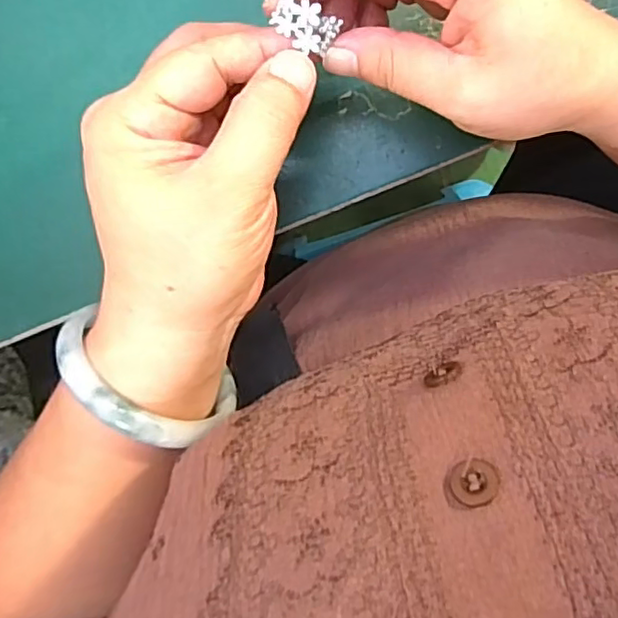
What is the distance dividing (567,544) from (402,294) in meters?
0.158

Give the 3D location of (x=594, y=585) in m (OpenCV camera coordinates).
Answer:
(0.070, 0.065, 0.153)

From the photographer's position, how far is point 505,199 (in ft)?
1.147

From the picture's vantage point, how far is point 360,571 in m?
0.165

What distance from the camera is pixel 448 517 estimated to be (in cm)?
16.8

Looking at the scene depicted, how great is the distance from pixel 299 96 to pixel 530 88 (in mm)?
75

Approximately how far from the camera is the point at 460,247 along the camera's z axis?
1.023 feet

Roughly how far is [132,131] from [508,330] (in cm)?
13.6

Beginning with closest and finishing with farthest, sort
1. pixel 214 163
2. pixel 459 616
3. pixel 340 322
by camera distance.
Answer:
1. pixel 459 616
2. pixel 214 163
3. pixel 340 322

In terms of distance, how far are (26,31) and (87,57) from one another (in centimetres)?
2.8

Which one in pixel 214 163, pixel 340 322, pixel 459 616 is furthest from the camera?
pixel 340 322

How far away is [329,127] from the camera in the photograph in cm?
27.5

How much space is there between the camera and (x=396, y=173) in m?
0.276

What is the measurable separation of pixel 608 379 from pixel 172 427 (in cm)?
14.4

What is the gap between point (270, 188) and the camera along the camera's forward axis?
0.201 meters

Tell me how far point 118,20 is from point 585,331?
0.772ft

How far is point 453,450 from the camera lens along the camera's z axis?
6.92 inches

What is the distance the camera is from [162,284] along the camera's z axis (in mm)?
206

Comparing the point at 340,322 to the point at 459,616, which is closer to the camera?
the point at 459,616

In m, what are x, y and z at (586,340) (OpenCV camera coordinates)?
(0.086, 0.010, 0.184)

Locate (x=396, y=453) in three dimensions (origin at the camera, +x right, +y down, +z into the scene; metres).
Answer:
(0.026, 0.038, 0.181)

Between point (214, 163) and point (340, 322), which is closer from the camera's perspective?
point (214, 163)
